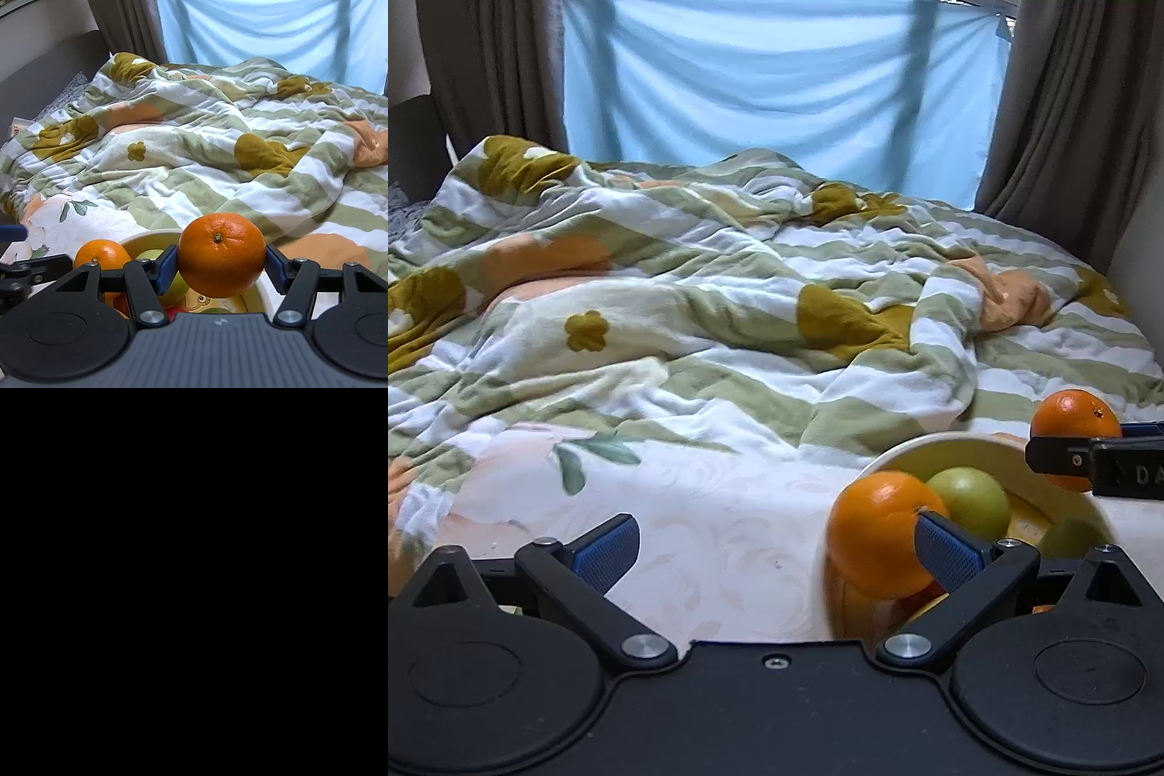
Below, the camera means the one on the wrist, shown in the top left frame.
In this image, the depth of the held orange at pixel x=221, y=254 is roughly 11.3 cm.
The width across the held orange at pixel x=221, y=254 works out to 4.7 cm.
